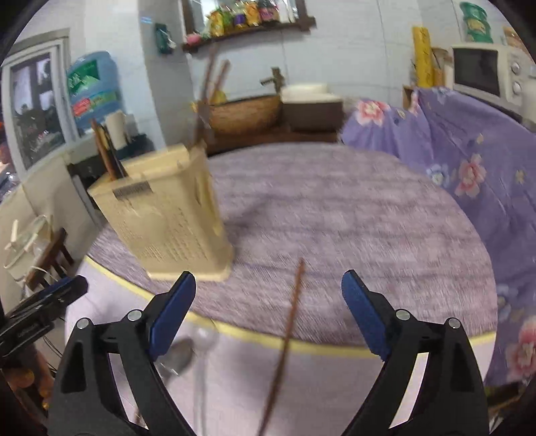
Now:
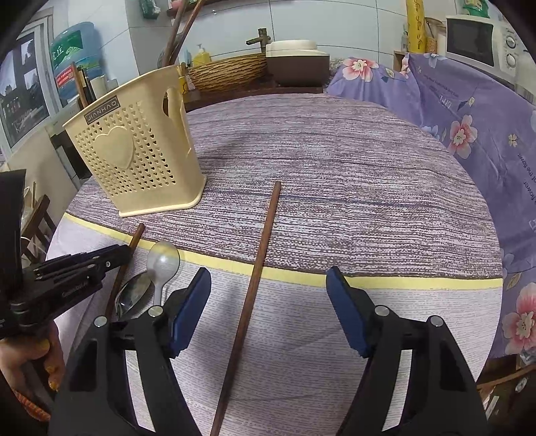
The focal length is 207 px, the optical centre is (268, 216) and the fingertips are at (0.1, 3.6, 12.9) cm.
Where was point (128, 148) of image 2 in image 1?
[160, 226]
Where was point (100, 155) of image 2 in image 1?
[130, 227]
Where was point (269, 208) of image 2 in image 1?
[294, 286]
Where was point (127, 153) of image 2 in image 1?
[158, 230]
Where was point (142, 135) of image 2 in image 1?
[174, 217]
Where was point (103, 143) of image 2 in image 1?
[134, 218]
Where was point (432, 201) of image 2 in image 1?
[437, 269]
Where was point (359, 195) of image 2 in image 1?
[373, 271]
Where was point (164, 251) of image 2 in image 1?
[200, 322]
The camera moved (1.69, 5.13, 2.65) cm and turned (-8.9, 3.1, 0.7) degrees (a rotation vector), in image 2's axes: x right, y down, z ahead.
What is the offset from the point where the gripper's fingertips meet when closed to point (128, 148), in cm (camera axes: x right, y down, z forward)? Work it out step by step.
Same point in image 1: (160, 226)
Lens distortion: too large to triangulate
Depth ≈ 16.2 cm
Right of the camera ≈ -13.9 cm
Down from the camera ≈ -6.7 cm
From the fingertips = (right, down, depth) − fingertips = (-13.9, -6.7, 16.2) − (0.1, 3.6, 12.9) = (-14.0, -10.3, 3.3) cm
Between the fingers? no
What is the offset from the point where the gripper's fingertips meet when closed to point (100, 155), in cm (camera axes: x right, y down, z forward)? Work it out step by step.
Same point in image 1: (130, 227)
Lens distortion: too large to triangulate
Depth ≈ 16.2 cm
Right of the camera ≈ -18.4 cm
Down from the camera ≈ -6.7 cm
From the fingertips = (right, down, depth) − fingertips = (-18.4, -6.7, 16.2) − (0.1, 3.6, 12.9) = (-18.5, -10.3, 3.3) cm
Between the fingers? no
